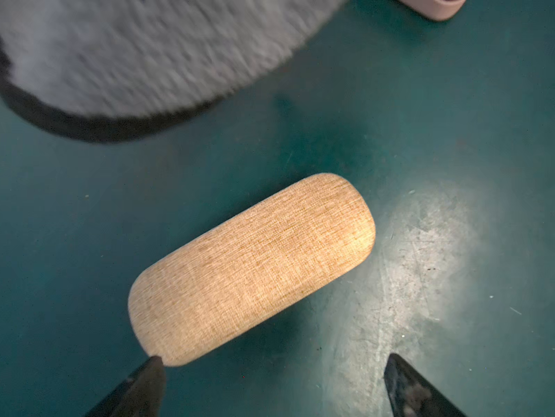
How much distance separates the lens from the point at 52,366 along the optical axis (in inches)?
6.74

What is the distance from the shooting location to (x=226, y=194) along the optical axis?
0.177m

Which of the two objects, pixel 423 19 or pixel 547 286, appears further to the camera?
pixel 423 19

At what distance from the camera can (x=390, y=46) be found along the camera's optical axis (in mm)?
183

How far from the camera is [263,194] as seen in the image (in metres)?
0.175

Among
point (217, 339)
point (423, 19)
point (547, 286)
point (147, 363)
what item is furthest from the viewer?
point (423, 19)

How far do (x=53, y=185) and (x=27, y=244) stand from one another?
0.048m

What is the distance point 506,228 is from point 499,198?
0.020 m

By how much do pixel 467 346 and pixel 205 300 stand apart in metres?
0.172

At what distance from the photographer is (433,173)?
16.9cm

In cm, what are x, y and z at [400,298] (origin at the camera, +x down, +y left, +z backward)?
(5.8, -8.5, -16.1)

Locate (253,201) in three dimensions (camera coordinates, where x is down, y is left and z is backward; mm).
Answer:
(-5, 19, -175)

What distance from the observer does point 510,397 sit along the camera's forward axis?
15.0cm

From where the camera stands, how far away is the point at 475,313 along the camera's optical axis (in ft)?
0.514

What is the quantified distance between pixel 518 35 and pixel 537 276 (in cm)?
16.8

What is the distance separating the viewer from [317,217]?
0.137 metres

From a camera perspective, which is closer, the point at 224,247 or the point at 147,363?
the point at 147,363

